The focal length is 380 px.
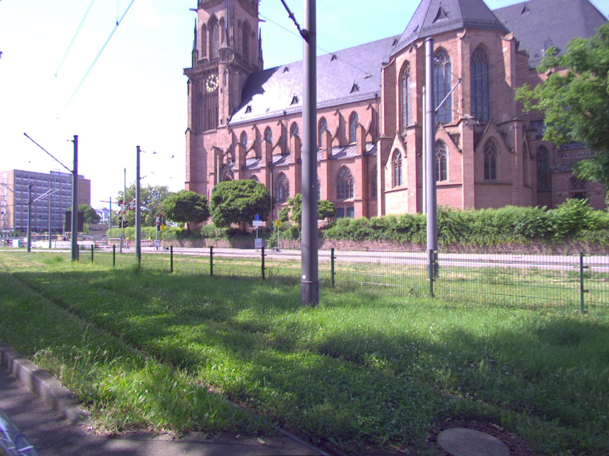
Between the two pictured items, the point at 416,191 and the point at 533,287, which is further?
the point at 416,191

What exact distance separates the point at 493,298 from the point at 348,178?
146 ft

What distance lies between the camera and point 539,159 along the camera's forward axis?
4179cm

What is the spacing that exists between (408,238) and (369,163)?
2116 cm

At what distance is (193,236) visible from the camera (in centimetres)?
5103

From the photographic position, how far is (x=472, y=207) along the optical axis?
34.3 metres

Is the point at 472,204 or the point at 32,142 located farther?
the point at 472,204

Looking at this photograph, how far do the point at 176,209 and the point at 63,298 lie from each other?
4225 cm

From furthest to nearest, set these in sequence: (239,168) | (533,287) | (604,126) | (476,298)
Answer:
(239,168) → (604,126) → (533,287) → (476,298)

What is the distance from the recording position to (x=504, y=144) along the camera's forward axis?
35.4m

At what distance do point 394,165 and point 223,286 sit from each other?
106 feet

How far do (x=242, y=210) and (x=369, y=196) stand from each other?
17797mm

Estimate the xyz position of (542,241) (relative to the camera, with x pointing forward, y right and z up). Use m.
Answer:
(25.50, 15.72, -0.87)

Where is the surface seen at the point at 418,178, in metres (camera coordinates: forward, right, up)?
(36.70, 10.97, 4.61)

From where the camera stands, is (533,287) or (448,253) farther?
(448,253)

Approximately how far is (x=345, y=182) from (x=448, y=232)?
24303mm

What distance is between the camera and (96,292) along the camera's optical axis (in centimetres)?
981

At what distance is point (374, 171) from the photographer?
50312 mm

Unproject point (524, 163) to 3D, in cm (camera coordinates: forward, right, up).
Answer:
(3780, 2161, 618)

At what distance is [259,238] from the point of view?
4252cm

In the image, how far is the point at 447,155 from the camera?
3573 cm

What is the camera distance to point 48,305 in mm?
7507

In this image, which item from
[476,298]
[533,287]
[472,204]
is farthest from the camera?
[472,204]
